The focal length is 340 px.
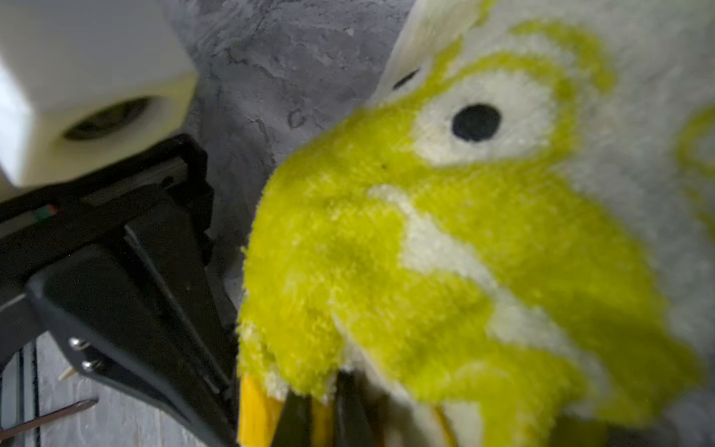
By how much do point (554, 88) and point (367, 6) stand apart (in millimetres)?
133

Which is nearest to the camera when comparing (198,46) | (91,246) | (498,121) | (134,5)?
(134,5)

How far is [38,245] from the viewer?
0.089 metres

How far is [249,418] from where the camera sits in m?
0.093

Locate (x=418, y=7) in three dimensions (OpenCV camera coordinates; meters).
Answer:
(0.024, -0.080, 0.133)

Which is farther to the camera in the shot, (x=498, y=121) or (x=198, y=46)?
(x=198, y=46)

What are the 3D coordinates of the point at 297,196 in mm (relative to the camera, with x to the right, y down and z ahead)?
(-17, -7, 93)

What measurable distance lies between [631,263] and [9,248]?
5.87 inches

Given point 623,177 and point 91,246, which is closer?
point 623,177

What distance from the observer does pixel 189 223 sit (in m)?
0.117

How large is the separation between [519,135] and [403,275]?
0.037m

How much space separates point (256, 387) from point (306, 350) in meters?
0.022

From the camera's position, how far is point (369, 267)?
81 millimetres

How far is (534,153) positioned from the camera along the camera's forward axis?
7.2 centimetres

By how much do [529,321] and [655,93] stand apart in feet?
0.154

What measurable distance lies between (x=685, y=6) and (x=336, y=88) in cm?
12.2

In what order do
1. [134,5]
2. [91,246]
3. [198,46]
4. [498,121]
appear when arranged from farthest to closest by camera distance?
[198,46], [91,246], [498,121], [134,5]

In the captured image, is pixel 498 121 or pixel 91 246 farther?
pixel 91 246

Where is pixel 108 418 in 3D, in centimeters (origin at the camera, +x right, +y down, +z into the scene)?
(-13.1, 9.5, 16.9)

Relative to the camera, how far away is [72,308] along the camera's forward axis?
8.9 centimetres

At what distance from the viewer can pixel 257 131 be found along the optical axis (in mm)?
185

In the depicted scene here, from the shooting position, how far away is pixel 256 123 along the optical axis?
0.188 metres

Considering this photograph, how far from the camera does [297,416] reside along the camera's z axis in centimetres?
7.8
